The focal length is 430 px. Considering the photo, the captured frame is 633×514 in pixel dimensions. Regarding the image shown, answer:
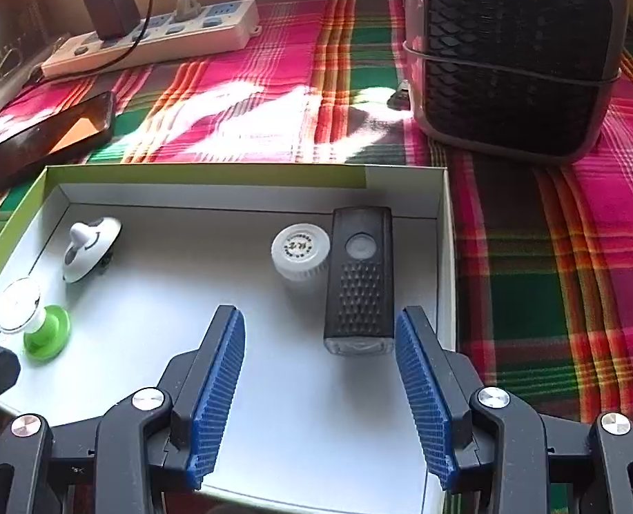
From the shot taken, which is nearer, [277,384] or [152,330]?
[277,384]

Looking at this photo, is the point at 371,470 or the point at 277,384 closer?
the point at 371,470

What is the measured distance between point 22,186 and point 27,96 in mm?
201

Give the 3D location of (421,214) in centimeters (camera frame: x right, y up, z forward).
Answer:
(5.2, 2.0, 20.7)

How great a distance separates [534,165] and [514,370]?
0.420ft

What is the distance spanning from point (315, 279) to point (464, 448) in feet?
0.430

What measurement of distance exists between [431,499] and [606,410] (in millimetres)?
83

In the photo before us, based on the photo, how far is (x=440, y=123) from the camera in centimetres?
22.0

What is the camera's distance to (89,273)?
21.9 centimetres

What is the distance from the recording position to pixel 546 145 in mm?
201

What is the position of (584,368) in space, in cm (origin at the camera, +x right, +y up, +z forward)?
(11.6, -5.2, 15.5)

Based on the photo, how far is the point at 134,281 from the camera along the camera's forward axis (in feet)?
0.695

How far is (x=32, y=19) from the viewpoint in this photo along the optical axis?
457 millimetres

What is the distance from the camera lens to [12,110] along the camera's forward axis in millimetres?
383

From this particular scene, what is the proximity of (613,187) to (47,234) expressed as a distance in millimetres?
356

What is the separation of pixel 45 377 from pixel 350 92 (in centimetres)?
27.1

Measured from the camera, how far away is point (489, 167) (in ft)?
0.751

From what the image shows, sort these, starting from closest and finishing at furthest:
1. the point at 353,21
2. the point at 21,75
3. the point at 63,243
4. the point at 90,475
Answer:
the point at 90,475 < the point at 63,243 < the point at 353,21 < the point at 21,75

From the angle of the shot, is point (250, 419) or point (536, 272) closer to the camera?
point (250, 419)

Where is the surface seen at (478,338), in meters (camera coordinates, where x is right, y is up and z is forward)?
(0.070, -0.037, 0.173)

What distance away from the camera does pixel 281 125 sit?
27.4 centimetres

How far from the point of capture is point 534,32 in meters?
0.159

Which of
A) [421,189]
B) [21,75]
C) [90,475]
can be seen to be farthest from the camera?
[21,75]
